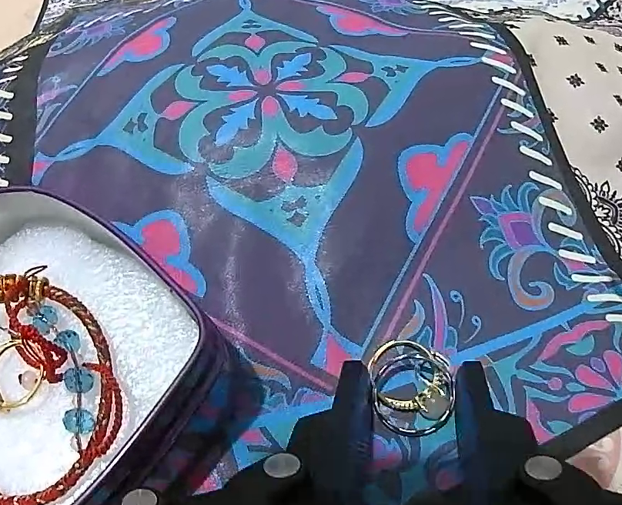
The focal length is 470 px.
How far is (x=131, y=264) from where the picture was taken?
0.367 feet

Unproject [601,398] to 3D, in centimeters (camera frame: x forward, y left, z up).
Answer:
(11.2, -8.1, -4.3)

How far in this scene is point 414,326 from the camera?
0.437 ft

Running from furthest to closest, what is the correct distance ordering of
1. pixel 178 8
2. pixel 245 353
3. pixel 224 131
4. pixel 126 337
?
pixel 178 8 → pixel 224 131 → pixel 245 353 → pixel 126 337

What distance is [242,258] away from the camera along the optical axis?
0.139 m

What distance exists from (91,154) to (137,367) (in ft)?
0.285

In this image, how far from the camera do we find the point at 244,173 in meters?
0.146

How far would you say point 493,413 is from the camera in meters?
0.091

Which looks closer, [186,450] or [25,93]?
[186,450]

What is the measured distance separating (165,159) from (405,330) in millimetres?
93

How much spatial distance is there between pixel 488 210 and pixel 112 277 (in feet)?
0.381

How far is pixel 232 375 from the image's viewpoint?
12.3cm

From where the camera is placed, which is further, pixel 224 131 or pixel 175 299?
pixel 224 131

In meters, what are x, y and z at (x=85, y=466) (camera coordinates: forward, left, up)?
(0.090, 0.053, -0.046)

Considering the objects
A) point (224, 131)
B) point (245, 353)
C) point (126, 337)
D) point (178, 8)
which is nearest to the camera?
point (126, 337)

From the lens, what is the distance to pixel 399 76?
16.1cm

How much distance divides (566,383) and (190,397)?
102mm

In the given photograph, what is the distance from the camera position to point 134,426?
0.095m

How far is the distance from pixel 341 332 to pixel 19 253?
0.097 metres

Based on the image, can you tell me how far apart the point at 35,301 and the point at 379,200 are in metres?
0.105

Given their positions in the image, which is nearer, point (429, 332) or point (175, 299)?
point (175, 299)

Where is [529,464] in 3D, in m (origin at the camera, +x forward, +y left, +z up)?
(0.071, -0.037, -0.038)

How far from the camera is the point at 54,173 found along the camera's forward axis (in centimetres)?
15.2
